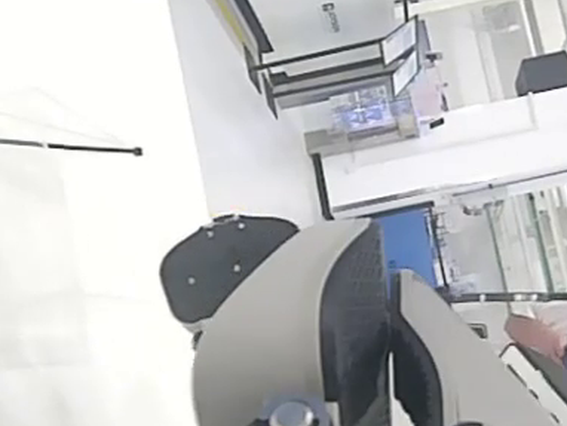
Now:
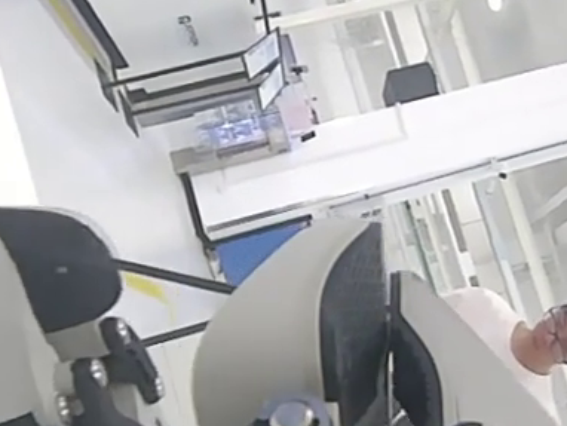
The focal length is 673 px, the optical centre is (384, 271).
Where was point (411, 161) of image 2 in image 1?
[539, 152]
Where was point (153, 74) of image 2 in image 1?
[295, 59]
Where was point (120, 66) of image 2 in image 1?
[266, 50]
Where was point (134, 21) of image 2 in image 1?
[282, 7]
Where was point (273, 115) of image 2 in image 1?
[405, 100]
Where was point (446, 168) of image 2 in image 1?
out of view
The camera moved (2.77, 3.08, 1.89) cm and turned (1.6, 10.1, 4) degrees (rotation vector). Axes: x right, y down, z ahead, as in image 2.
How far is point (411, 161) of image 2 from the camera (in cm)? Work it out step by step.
In image 1: (539, 152)
Lens distortion: small
Corrected for the turn = (539, 152) rotated by (-1.6, -10.1, -4) degrees = (410, 168)
Parallax in y = 168 − 161 = 7 px, too small to triangulate
Estimated depth ≈ 359.8 cm
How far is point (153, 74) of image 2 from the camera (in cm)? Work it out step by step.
In image 1: (295, 59)
Lens distortion: small
Corrected for the turn = (295, 59) rotated by (-1.6, -10.1, -4) degrees = (157, 82)
Parallax in y = 82 − 74 = 8 px, too small to triangulate
Estimated depth ≈ 382.3 cm
